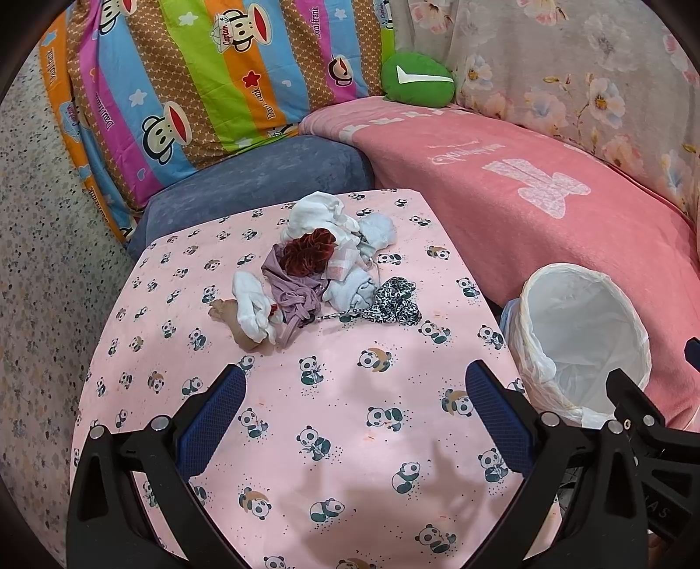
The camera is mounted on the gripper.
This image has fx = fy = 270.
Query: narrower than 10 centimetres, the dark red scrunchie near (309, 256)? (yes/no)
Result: yes
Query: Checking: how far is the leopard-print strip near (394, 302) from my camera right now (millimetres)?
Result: 315 millimetres
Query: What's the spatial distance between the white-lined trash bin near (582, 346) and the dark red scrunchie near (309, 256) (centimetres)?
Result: 50.2 centimetres
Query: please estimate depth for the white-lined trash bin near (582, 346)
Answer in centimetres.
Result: 36.0 centimetres
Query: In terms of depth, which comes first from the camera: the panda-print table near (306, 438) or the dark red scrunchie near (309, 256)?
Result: the panda-print table
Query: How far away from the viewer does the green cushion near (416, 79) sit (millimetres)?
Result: 929 millimetres
